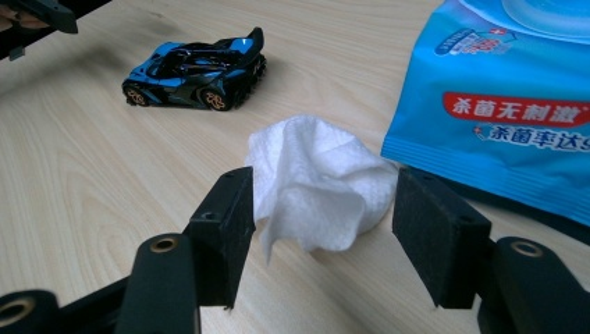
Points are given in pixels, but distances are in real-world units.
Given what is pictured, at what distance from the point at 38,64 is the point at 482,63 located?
53.9cm

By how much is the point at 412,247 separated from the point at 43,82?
18.36 inches

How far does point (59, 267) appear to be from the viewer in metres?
0.18

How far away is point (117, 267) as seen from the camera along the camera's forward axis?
173 mm

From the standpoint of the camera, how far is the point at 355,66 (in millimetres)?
238

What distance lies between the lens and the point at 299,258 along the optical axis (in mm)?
150

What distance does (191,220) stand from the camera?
2.68 inches

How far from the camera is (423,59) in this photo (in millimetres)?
129

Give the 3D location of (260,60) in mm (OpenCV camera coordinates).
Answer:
(-28, -89, 253)

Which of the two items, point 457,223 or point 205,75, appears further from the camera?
point 205,75

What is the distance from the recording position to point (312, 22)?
0.30m

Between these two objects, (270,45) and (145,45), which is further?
(145,45)

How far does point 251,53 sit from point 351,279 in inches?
6.96

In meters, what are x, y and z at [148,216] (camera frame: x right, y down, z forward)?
(-0.093, 0.032, 0.192)

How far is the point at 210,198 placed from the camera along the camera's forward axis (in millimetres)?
79

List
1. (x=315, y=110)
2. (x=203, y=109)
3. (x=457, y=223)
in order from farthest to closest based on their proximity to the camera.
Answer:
(x=203, y=109)
(x=315, y=110)
(x=457, y=223)
